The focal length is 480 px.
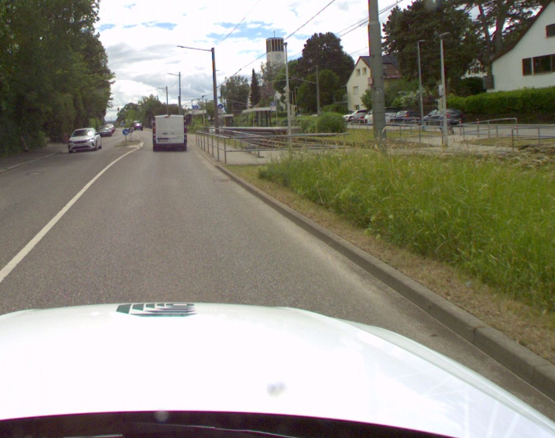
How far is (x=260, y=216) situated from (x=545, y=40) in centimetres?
4548

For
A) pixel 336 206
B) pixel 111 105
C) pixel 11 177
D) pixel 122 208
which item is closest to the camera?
pixel 336 206

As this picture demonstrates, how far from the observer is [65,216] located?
738 cm

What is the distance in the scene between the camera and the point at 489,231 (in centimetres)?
505

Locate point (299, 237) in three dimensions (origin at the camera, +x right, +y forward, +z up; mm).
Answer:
(222, 6695, -214)

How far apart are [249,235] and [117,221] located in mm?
2095

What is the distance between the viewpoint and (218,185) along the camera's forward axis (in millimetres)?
11483

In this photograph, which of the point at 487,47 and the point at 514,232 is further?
the point at 487,47

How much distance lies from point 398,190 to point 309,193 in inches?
107

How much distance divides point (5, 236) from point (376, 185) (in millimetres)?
5051

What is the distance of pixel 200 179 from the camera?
12.7 metres

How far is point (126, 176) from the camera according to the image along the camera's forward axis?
1314 cm

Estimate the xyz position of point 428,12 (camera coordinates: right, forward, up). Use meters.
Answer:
(18.85, 64.44, 26.24)

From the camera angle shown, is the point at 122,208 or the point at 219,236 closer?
the point at 219,236

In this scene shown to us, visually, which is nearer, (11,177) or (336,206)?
(336,206)

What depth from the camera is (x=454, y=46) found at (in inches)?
2508

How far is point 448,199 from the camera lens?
570cm

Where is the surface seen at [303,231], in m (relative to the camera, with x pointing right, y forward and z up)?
(0.29, 7.10, -0.15)

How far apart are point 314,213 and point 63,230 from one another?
12.2 feet

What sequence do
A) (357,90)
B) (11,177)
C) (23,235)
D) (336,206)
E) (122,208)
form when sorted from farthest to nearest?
(357,90) > (11,177) > (122,208) > (336,206) > (23,235)

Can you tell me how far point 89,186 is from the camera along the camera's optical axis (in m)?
10.9

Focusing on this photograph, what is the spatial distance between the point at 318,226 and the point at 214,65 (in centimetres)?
4249

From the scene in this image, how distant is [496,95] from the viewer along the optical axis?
1627 inches
